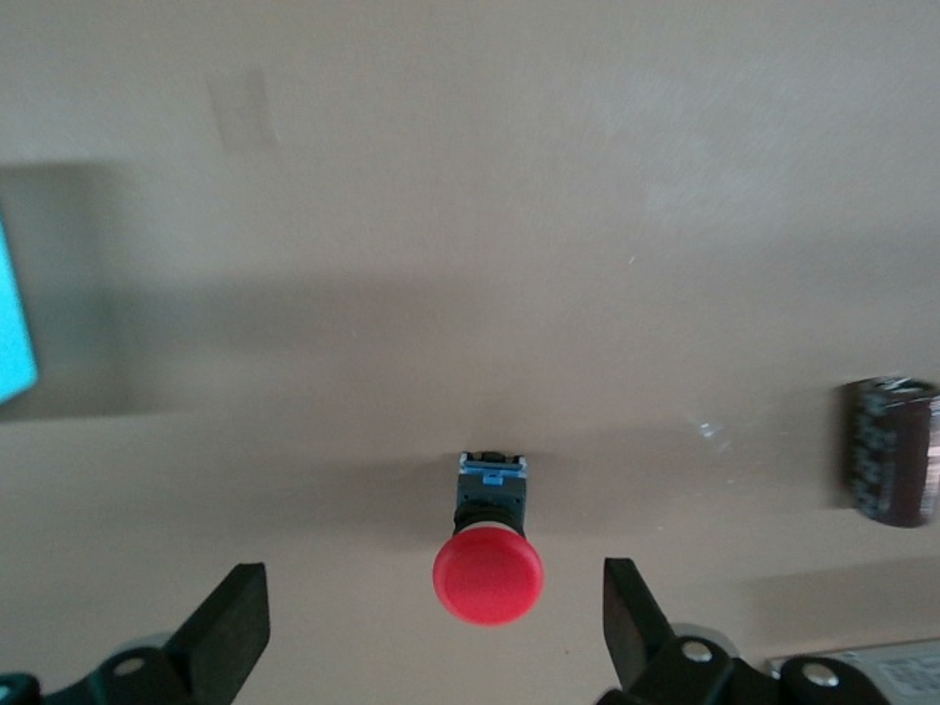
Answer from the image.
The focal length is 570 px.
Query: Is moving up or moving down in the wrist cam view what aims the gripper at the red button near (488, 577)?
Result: down
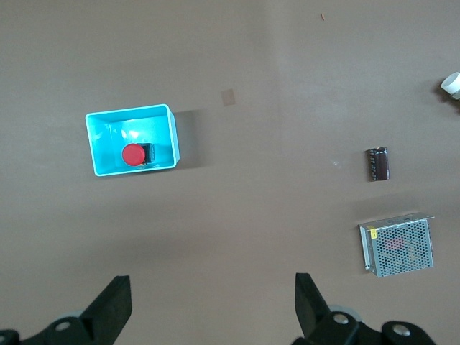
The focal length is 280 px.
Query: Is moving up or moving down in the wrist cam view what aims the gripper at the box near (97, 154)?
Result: up
